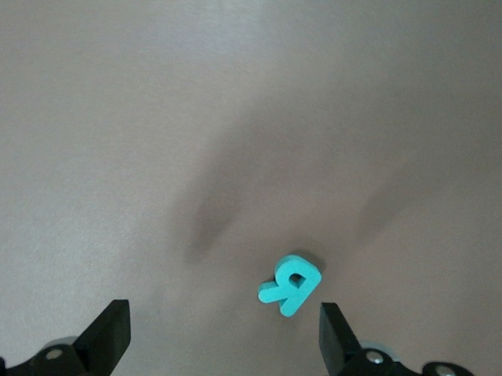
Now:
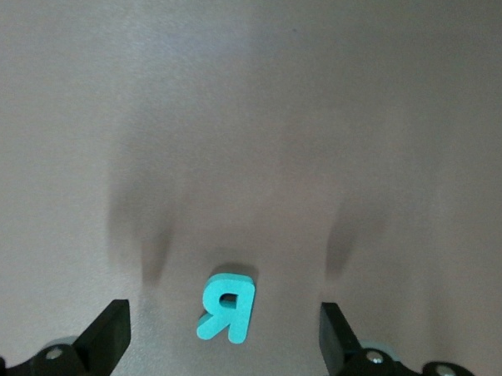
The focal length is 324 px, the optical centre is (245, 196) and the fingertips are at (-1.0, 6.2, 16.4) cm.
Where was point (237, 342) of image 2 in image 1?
[287, 315]
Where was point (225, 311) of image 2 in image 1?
[289, 287]
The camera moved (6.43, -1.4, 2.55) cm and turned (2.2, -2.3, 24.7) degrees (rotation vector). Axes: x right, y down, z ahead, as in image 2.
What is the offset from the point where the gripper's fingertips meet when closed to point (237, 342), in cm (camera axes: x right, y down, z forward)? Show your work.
Same point in image 1: (287, 315)
Lens distortion: small
With the camera's turn undone = (287, 315) rotated by (-2.2, 2.3, -24.7) degrees = (350, 298)
Parallax in x = 350 - 237 = 113 px
Pixels from centre = 350 - 245 = 105 px
Depth = (focal length · move right - pixels from centre · move ahead) / parallax = (324 · 6.43 - 105 · 2.55) / 113 = (2083.32 - 267.75) / 113 = 1815.57 / 113 = 16.1 cm
Right of the camera = (x - centre x) · depth / focal length = (237 - 245) · 16.1 / 324 = -0.4 cm
Down from the camera = (y - centre y) · depth / focal length = (342 - 196) · 16.1 / 324 = 7.3 cm
From the fingertips = (right, down, depth) - fingertips = (-0.4, 7.3, 16.1) - (-1.0, 6.2, 16.4) = (0.6, 1.1, -0.3) cm
Would the fingertips close on that exact spot? maybe
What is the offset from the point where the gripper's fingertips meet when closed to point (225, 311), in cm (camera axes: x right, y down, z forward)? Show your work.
Same point in image 1: (289, 287)
Lens distortion: small
With the camera's turn undone = (289, 287) rotated by (-2.2, 2.3, -24.7) degrees = (340, 271)
Parallax in x = 340 - 225 = 115 px
Pixels from centre = 340 - 245 = 95 px
Depth = (focal length · move right - pixels from centre · move ahead) / parallax = (324 · 6.43 - 95 · 2.55) / 115 = (2083.32 - 242.25) / 115 = 1841.07 / 115 = 16.0 cm
Right of the camera = (x - centre x) · depth / focal length = (225 - 245) · 16.0 / 324 = -1.0 cm
Down from the camera = (y - centre y) · depth / focal length = (311 - 196) · 16.0 / 324 = 5.7 cm
From the fingertips = (right, down, depth) - fingertips = (-1.0, 5.7, 16.0) - (-1.0, 6.2, 16.4) = (0.0, -0.5, -0.4) cm
Would the fingertips close on that exact spot? yes
